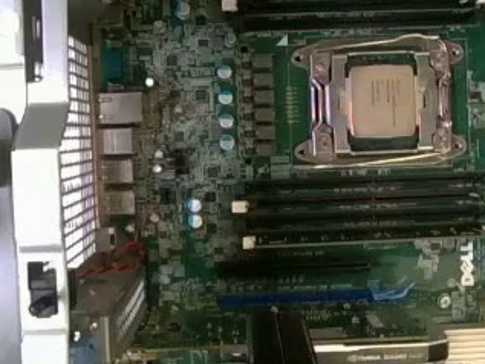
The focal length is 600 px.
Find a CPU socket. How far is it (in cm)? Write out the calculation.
Position in the image: (380, 89)
Opposite edges: (311, 103), (450, 98)
Span in pixels = √((450 − 311)² + (103 − 98)²) = 139 px
Real span ≈ 8.2 cm
Depth = focal length × real span ÷ span in pixels = 600 × 8.2 ÷ 139 = 35.4 cm
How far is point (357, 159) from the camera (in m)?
0.356
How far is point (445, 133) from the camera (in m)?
0.354
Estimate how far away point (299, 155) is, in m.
0.358
